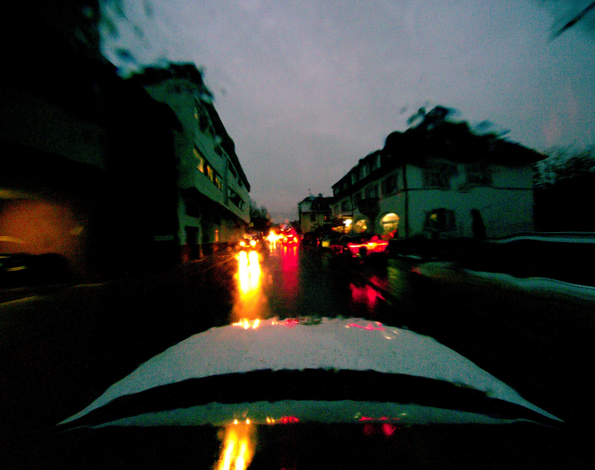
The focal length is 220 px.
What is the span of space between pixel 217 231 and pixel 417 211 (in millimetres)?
17705

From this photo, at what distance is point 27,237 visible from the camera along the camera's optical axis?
810 centimetres

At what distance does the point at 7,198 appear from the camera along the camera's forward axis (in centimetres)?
800

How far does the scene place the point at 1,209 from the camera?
26.9 ft

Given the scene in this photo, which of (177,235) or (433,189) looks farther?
(433,189)

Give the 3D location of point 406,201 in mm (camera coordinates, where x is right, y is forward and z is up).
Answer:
(8479, 17988, 2547)

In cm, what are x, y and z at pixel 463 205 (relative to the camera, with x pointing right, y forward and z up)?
(1340, 1848, 228)

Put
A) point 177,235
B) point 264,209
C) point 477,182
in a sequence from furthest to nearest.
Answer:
point 264,209, point 477,182, point 177,235

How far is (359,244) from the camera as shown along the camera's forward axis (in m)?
9.81

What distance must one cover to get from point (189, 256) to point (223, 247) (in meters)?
8.60

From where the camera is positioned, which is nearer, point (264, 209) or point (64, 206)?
point (64, 206)

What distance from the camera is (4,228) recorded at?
823 cm

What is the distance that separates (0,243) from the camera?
8203mm

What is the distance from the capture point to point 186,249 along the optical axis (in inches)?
522

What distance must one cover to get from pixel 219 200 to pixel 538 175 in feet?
109

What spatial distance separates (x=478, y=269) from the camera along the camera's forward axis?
312 centimetres

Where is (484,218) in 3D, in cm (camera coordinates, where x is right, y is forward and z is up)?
(1558, 1894, 129)

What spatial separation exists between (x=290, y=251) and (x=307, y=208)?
70.1 ft

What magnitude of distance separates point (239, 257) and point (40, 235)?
1603 cm

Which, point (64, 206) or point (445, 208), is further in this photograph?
point (445, 208)

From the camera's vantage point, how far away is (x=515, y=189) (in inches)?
759

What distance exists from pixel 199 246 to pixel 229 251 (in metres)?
4.93

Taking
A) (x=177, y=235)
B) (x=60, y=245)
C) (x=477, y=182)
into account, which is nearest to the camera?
(x=60, y=245)
